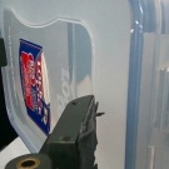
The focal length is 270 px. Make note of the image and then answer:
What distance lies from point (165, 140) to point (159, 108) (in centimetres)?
1.2

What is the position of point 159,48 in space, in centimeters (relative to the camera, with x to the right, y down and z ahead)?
(2.2, -1.1, 7.8)

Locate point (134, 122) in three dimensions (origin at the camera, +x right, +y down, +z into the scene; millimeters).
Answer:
(16, 12, 82)

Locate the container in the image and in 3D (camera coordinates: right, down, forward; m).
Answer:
(112, 45), at (0.010, -0.013, 0.094)

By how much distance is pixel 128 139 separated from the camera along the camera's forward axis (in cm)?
8.6

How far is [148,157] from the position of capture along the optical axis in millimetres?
85

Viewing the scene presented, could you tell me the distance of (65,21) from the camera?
0.138 meters

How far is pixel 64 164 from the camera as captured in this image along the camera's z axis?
69 millimetres

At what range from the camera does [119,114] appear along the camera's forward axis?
0.091m

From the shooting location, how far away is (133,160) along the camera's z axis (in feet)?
0.280

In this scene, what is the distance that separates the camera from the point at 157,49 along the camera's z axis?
0.078 metres

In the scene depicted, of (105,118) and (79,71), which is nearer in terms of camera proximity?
(105,118)

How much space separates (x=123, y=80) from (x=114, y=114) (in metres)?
0.013

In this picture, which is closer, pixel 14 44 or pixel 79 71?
pixel 79 71

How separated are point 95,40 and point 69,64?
0.043 metres

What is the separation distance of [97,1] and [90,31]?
0.043 feet

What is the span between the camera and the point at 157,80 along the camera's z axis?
8.0 centimetres

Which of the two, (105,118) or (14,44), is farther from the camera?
(14,44)
